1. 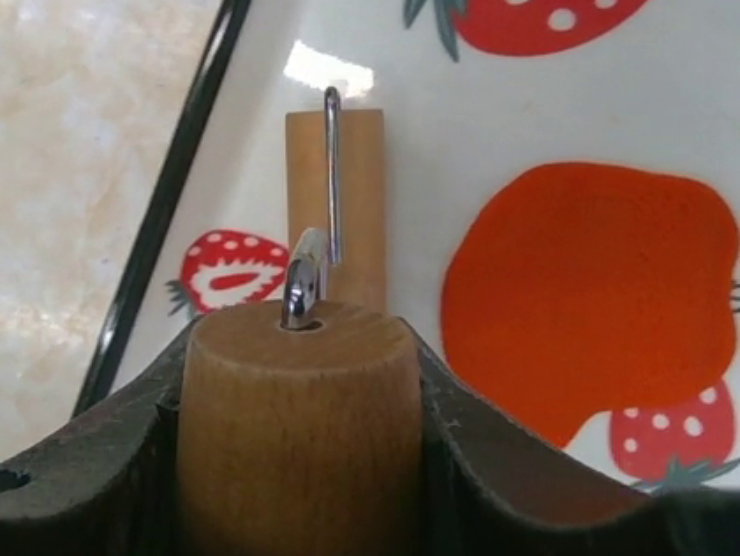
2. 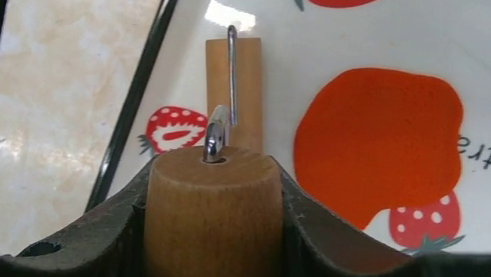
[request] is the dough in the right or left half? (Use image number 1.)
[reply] Right.
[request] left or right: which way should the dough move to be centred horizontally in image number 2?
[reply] Left.
